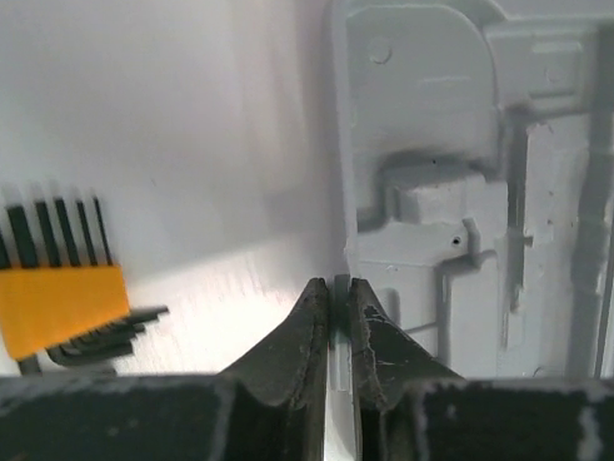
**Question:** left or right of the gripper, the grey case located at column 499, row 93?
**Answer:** right

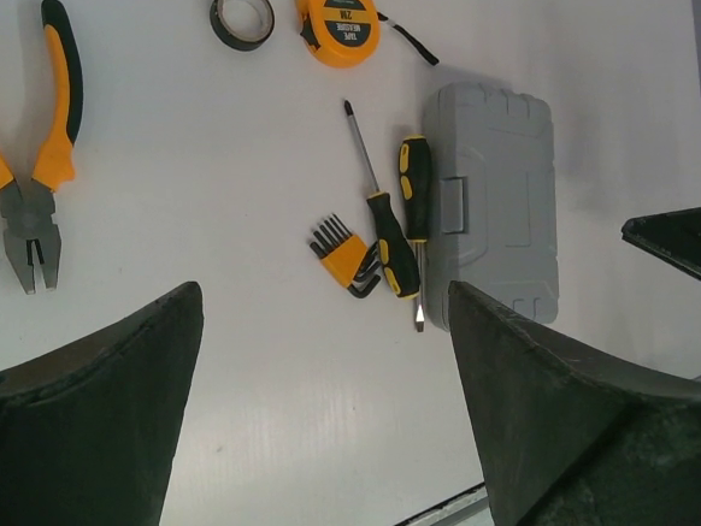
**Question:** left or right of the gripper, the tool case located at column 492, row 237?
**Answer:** right

